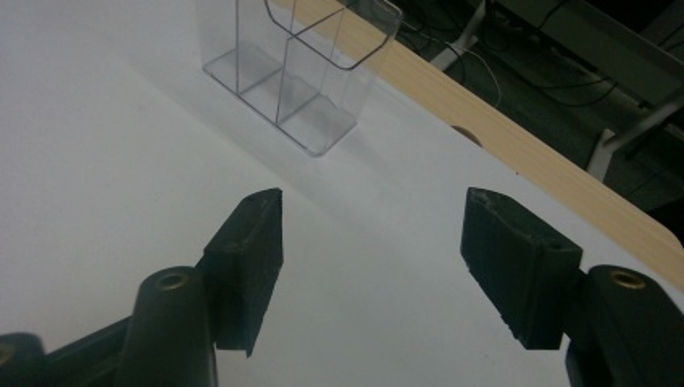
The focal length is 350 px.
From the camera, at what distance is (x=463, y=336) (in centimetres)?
22.9

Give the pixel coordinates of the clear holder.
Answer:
(304, 68)

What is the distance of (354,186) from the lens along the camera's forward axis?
10.49 inches

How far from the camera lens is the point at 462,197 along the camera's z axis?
0.287 metres

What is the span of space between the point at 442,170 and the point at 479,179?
3.5 cm

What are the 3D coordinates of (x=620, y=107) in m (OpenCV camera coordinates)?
(1.325, -0.407, 1.652)

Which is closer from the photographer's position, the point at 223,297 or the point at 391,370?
the point at 223,297

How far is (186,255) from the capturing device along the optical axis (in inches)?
8.29

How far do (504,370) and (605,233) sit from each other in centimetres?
20.3

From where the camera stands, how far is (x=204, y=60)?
0.281 m

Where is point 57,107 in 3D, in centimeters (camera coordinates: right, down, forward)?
(-19.4, -5.9, 23.8)

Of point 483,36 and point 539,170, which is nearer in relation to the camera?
point 539,170

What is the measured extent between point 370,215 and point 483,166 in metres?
0.124

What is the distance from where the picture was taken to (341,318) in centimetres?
21.5

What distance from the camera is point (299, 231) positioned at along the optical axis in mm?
237

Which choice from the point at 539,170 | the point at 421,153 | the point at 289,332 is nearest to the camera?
the point at 289,332

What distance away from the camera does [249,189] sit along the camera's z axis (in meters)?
0.243

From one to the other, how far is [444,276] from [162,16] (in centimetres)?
31.9
